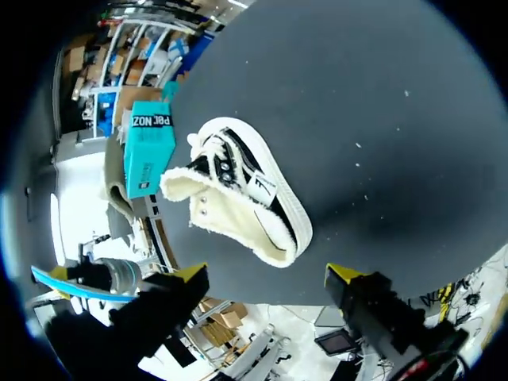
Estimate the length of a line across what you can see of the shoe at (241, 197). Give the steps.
True size: about 13.2 cm
Edges: (207, 230), (277, 164)
Size in pixels = sqrt((277 - 207)^2 + (230 - 164)^2) = 96 px
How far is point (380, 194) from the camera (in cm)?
15.6
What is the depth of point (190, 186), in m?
0.202
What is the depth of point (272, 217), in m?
0.186
